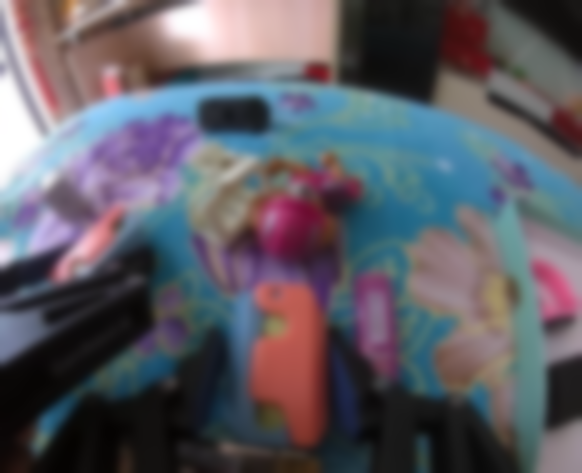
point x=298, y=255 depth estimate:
13.0 cm
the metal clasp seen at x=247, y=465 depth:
6.5 cm
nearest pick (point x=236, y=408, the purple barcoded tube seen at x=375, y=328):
point x=236, y=408
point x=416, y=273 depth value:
13.7 cm
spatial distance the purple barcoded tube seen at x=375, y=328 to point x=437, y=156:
17.7 cm
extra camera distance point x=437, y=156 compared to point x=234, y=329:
10.2 cm
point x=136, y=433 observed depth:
4.4 cm
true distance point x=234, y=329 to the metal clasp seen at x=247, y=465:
5.6 cm
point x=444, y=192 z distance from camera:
18.1 cm
